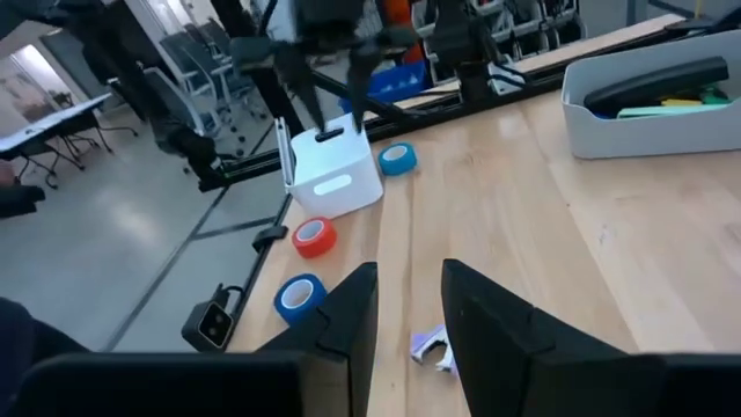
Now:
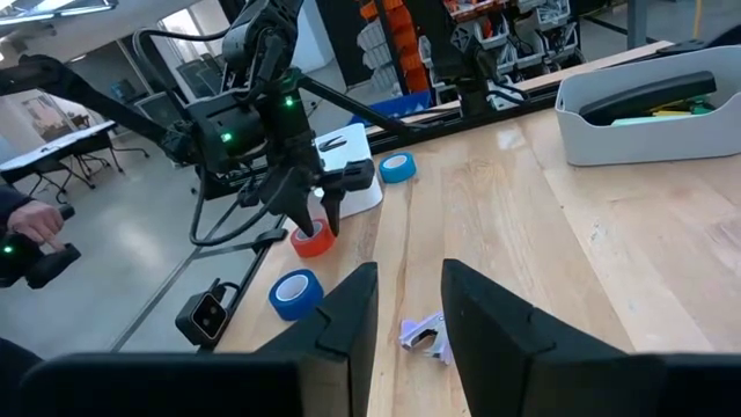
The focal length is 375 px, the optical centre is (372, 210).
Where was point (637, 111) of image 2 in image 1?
[645, 100]
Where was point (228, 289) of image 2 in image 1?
[232, 292]
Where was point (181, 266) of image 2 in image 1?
[179, 248]
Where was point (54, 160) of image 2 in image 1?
[40, 142]
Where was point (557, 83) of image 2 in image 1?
[560, 66]
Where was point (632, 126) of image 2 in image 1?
[640, 120]
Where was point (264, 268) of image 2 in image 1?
[266, 269]
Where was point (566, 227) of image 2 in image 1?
[573, 228]
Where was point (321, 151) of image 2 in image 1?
[317, 141]
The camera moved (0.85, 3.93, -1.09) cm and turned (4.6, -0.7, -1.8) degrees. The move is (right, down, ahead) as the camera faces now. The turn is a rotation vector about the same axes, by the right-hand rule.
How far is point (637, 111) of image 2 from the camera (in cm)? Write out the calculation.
Same point in image 1: (645, 100)
Lens distortion: small
Corrected for the turn = (645, 100) rotated by (-4.6, 0.7, 1.8) degrees = (650, 140)
Shift in y = 140 - 111 = 29 px
Pixels from centre = 140 - 210 = -70 px
Depth = (focal length * move down - pixels from centre * move ahead) / shift = (375 * 3.93 - (-70) * (-1.09)) / 29 = (1473.75 - 76.3) / 29 = 1397.45 / 29 = 48.2 cm
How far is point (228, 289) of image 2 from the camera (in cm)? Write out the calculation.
Same point in image 1: (232, 292)
Lens distortion: small
Corrected for the turn = (232, 292) rotated by (-4.6, 0.7, 1.8) degrees = (231, 319)
Shift in y = 319 - 289 = 30 px
Pixels from centre = 319 - 210 = 109 px
Depth = (focal length * move down - pixels from centre * move ahead) / shift = (375 * 3.93 - 109 * (-1.09)) / 30 = (1473.75 - (-118.81)) / 30 = 1592.56 / 30 = 53.1 cm
